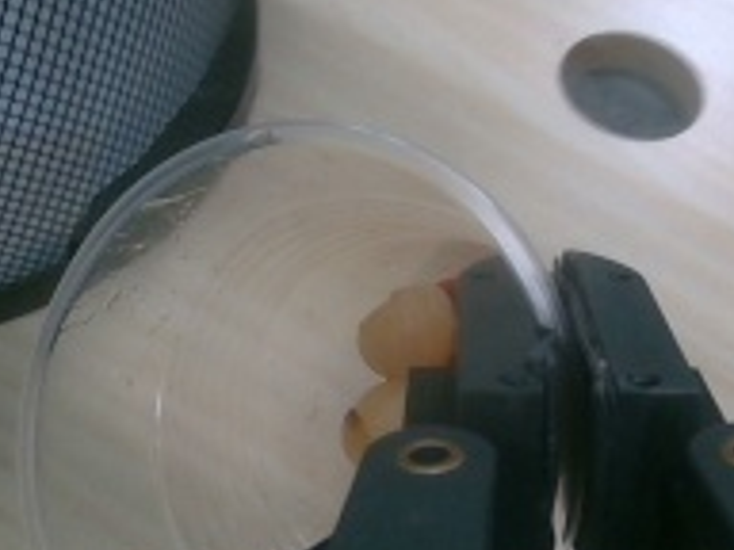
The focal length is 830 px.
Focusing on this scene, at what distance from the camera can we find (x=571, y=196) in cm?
25.4

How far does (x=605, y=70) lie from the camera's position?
0.947 ft

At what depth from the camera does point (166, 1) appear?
0.617ft

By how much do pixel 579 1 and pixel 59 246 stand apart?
19.7cm

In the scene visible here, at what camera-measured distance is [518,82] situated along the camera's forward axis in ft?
0.911

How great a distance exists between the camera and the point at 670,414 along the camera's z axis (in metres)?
0.074

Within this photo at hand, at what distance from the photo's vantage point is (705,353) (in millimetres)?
227

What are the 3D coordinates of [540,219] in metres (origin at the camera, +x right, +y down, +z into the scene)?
(0.054, -0.017, 0.250)

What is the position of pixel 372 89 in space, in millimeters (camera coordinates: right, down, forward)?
(3, -61, 275)

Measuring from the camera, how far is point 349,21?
291mm

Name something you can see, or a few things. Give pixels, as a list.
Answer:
- cup (231,360)

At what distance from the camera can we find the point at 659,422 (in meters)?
0.074
